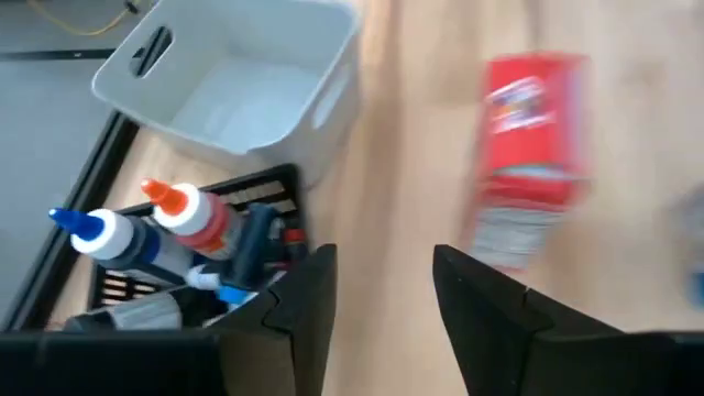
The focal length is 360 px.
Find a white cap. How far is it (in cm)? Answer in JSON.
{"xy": [108, 245], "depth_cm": 19.6}
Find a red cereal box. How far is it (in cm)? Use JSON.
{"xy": [531, 176], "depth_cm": 13.8}
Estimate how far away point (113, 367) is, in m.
0.035
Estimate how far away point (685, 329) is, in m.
0.207
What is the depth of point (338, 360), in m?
0.235
